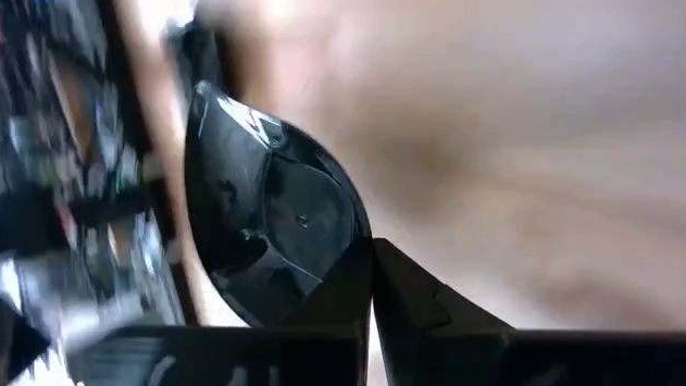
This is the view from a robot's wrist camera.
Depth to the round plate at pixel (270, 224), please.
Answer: About 13.5 cm
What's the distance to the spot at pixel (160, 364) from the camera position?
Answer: About 3.5 cm
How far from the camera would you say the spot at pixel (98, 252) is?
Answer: About 37.0 cm
